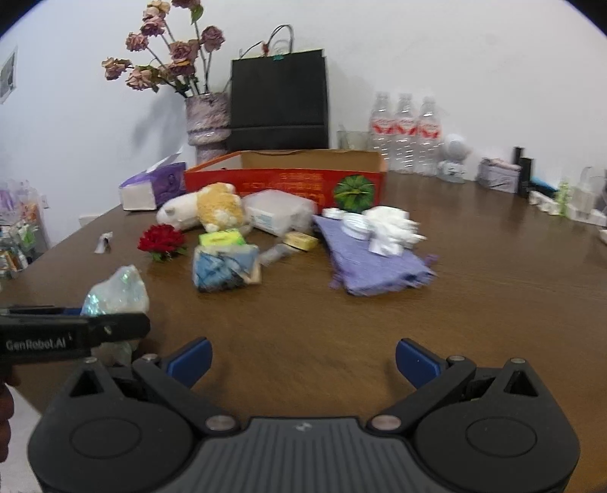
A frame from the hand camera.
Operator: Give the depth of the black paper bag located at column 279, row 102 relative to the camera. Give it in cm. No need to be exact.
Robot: Close to 61 cm.
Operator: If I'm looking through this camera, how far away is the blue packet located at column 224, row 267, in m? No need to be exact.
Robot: Looks like 0.25 m.
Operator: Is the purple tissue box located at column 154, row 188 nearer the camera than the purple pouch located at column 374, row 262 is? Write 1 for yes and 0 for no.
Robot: 0
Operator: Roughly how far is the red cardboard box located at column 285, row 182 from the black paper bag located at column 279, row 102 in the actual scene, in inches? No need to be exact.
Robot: That's roughly 14 in.
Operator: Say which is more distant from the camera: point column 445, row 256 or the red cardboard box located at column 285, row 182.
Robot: I'd go with the red cardboard box located at column 285, row 182.
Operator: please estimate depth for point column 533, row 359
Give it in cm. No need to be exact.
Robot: 16 cm or so.
